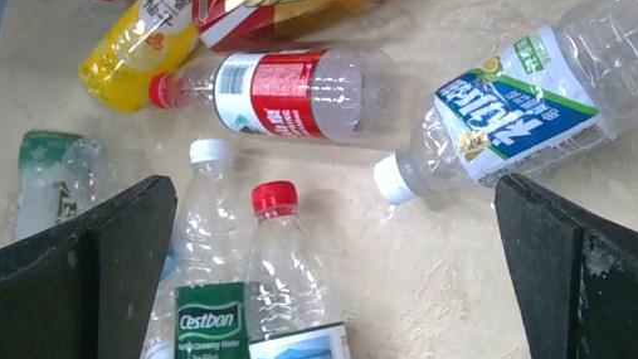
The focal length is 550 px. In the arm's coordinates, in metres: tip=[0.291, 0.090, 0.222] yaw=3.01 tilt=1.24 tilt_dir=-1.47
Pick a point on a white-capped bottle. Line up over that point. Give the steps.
White-capped bottle: pixel (605, 73)
Where the gripper would land: (540, 233)
Gap right in the image ~ 0.055 m
Gap up in the image ~ 0.066 m
Image right, in the arm's axes = (cos(yaw), sin(yaw)) = (cos(3.01), sin(3.01)) = (-0.991, 0.131)
Image up, in the arm's axes = (-sin(yaw), cos(yaw)) = (-0.131, -0.991)
Move = gap right * image right + gap up * image up = 0.055 * (-0.991, 0.131) + 0.066 * (-0.131, -0.991) = (-0.063, -0.058) m
Goal = tip + move = (0.291, 0.090) + (-0.063, -0.058) = (0.228, 0.032) m
Distance to move = sqrt((-0.063)**2 + (-0.058)**2) = 0.086 m
Lined up before the move (within 0.02 m)? 0.086 >= 0.02, so no
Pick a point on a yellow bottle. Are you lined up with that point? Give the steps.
Yellow bottle: pixel (146, 45)
Where the gripper would land: (540, 233)
Gap right in the image ~ -0.295 m
Gap up in the image ~ 0.168 m
Image right, in the arm's axes = (cos(yaw), sin(yaw)) = (cos(3.01), sin(3.01)) = (-0.991, 0.131)
Image up, in the arm's axes = (-sin(yaw), cos(yaw)) = (-0.131, -0.991)
Move = gap right * image right + gap up * image up = -0.295 * (-0.991, 0.131) + 0.168 * (-0.131, -0.991) = (0.270, -0.205) m
Goal = tip + move = (0.291, 0.090) + (0.270, -0.205) = (0.561, -0.115) m
Distance to move = sqrt(0.270**2 + (-0.205)**2) = 0.339 m
Lined up (within 0.02 m)? 0.339 >= 0.02, so no
